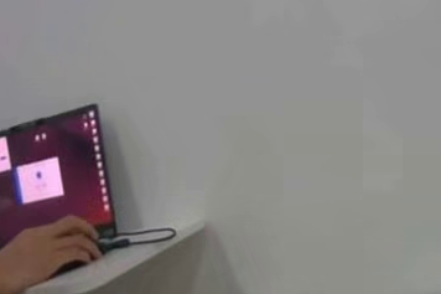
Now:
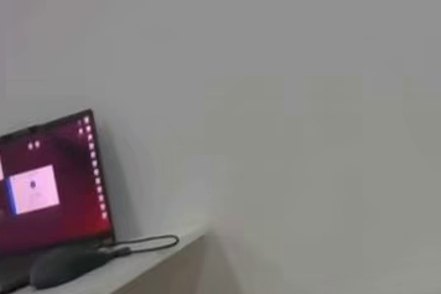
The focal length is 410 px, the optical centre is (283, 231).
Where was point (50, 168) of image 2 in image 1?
[55, 159]
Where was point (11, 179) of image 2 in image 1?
[19, 169]
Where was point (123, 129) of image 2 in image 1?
[126, 124]
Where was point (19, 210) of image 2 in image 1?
[25, 199]
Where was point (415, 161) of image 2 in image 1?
[409, 162]
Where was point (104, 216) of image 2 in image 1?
[106, 208]
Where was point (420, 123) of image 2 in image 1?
[414, 125]
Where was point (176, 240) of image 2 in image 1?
[173, 233]
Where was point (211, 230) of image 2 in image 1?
[208, 224]
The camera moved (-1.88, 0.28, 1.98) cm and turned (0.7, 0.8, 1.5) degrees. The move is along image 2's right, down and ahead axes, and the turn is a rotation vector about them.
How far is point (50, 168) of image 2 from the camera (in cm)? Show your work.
Match in image 1: (55, 159)
Lens distortion: small
Corrected for the turn = (55, 159) rotated by (-0.7, -0.8, -1.5) degrees = (46, 170)
Shift in x = 46 - 50 = -4 px, too small to triangulate
Estimated depth ~ 85.5 cm
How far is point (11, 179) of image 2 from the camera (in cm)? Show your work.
Match in image 1: (19, 169)
Lens distortion: small
Corrected for the turn = (19, 169) rotated by (-0.7, -0.8, -1.5) degrees = (10, 181)
Shift in y = 181 - 179 = 2 px, too small to triangulate
Estimated depth ~ 89.5 cm
